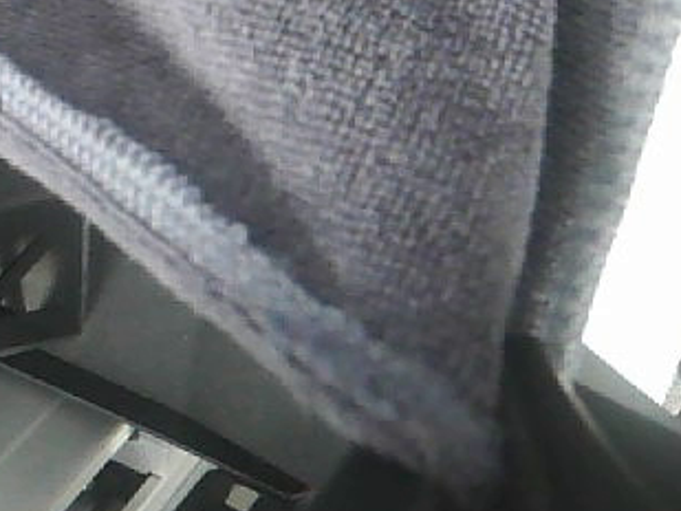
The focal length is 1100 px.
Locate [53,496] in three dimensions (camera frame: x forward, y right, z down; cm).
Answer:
(38.8, -9.2, 7.8)

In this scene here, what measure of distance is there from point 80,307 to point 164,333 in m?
0.03

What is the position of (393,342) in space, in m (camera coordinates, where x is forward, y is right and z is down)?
(0.115, 0.005, 0.009)

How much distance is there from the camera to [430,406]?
0.10m

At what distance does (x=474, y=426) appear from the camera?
9.9 cm

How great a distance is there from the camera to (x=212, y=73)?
13.8 cm

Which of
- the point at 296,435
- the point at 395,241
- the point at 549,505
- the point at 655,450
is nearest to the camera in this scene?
the point at 549,505

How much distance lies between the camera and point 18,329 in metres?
0.35

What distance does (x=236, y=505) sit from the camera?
0.39 metres

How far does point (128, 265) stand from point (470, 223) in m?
0.26

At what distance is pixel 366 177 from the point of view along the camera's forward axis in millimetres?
124

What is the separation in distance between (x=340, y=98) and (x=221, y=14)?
0.87 inches

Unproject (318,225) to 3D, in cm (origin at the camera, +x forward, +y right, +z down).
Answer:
(12.2, -0.2, -0.3)

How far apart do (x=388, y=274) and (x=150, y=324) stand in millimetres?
266

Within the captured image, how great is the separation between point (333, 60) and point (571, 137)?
0.03 meters

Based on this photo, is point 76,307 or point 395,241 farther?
point 76,307

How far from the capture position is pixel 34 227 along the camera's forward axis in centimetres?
33.3

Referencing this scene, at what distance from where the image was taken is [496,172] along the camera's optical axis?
125 mm

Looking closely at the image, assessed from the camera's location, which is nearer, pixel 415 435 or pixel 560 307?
pixel 415 435

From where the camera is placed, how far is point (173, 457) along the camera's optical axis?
0.40 metres

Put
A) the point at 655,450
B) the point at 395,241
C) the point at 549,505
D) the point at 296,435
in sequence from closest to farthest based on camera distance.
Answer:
the point at 549,505 → the point at 395,241 → the point at 655,450 → the point at 296,435

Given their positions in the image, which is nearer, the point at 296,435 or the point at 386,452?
the point at 386,452

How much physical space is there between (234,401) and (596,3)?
259mm
